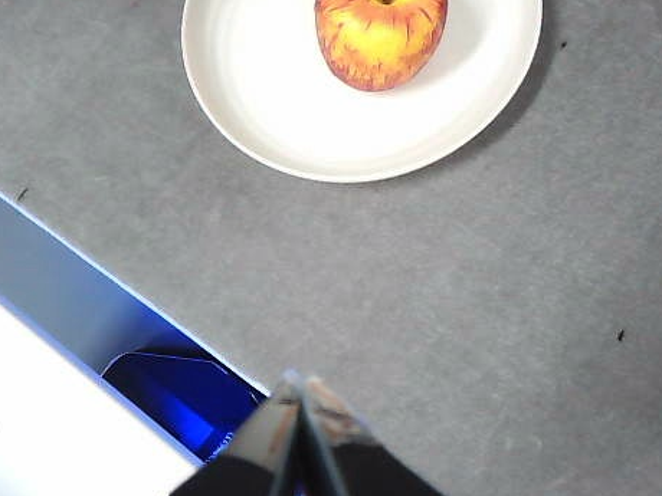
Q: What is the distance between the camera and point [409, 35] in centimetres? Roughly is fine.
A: 33 cm
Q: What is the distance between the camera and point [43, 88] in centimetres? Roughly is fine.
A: 41 cm
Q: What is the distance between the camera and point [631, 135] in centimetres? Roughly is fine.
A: 36 cm
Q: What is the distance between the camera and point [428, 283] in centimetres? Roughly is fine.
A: 35 cm
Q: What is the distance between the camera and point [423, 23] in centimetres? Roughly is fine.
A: 33 cm
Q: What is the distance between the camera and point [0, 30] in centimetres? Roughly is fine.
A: 43 cm
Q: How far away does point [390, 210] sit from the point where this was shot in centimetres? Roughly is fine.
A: 37 cm
